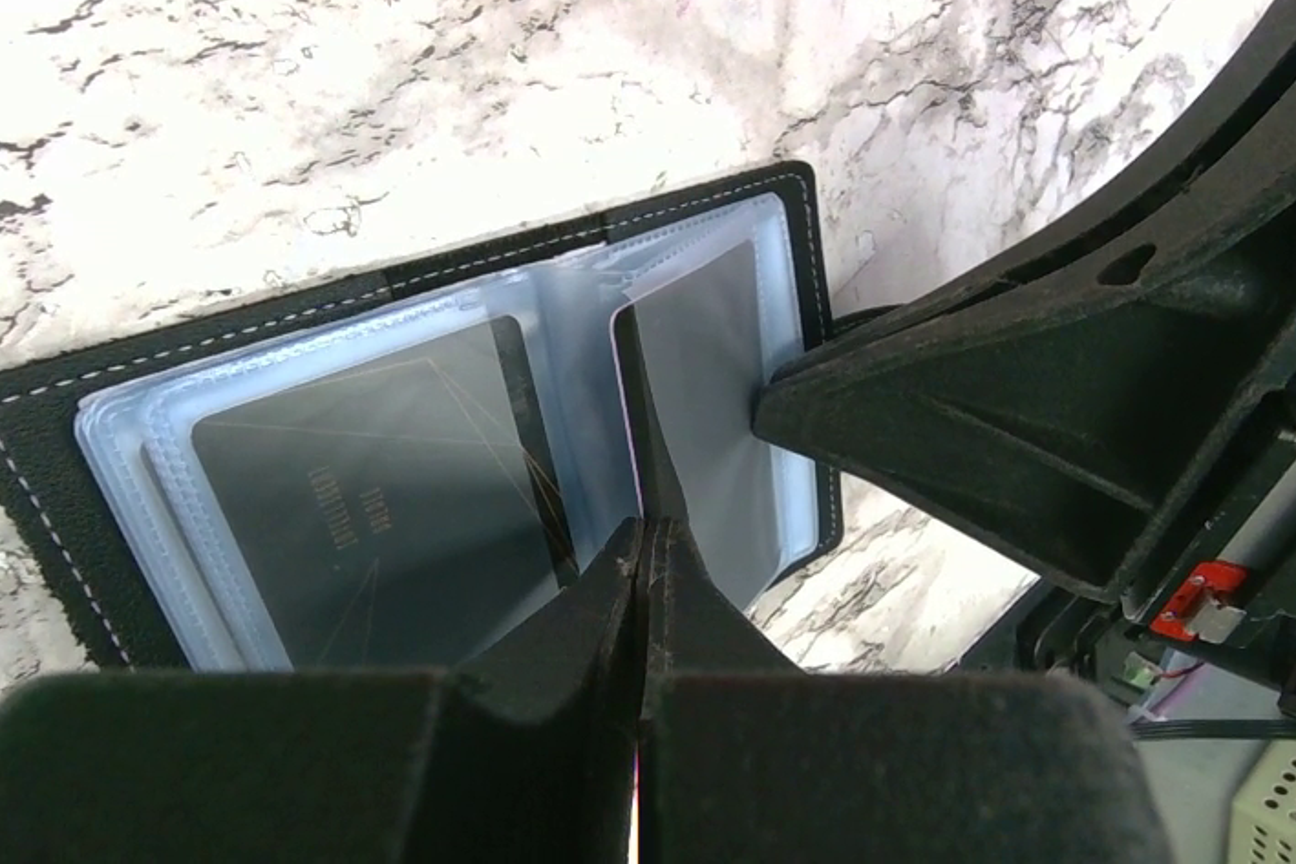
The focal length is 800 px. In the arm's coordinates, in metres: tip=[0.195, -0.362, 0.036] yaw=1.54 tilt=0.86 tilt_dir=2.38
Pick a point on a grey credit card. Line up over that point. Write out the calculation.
Grey credit card: pixel (711, 399)
Spot straight below the gripper: (603, 509)
Gap right in the picture ≈ 0.026 m
Gap up in the picture ≈ 0.020 m
Picture right, in the arm's axes = (cos(yaw), sin(yaw)) = (cos(1.54), sin(1.54)) = (0.031, 1.000)
Picture up, in the arm's axes = (-sin(yaw), cos(yaw)) = (-1.000, 0.031)
Move = gap right * picture right + gap up * picture up = 0.026 * (0.031, 1.000) + 0.020 * (-1.000, 0.031) = (-0.019, 0.027) m
New position = tip + move = (0.195, -0.362) + (-0.019, 0.027) = (0.176, -0.335) m
Length of the move = sqrt((-0.019)^2 + 0.027^2) = 0.033 m
Already lined up (within 0.02 m)? 0.033 >= 0.02, so no
